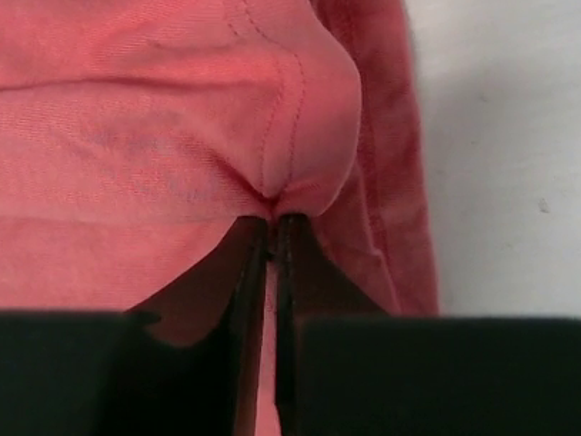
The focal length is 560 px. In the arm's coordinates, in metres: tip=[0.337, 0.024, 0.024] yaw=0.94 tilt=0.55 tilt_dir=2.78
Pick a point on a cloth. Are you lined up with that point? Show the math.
Cloth: at (123, 16)
Spot straight below the gripper: (285, 196)
Gap right in the image ~ -0.044 m
Gap up in the image ~ 0.050 m
Image right, in the arm's axes = (cos(yaw), sin(yaw)) = (cos(0.94), sin(0.94)) = (0.590, 0.808)
Image up, in the arm's axes = (-sin(yaw), cos(yaw)) = (-0.808, 0.590)
Move = gap right * image right + gap up * image up = -0.044 * (0.590, 0.808) + 0.050 * (-0.808, 0.590) = (-0.066, -0.006) m
New position = tip + move = (0.337, 0.024) + (-0.066, -0.006) = (0.271, 0.018) m
Distance to move = sqrt((-0.066)**2 + (-0.006)**2) = 0.066 m
Lined up (within 0.02 m)? 0.066 >= 0.02, so no
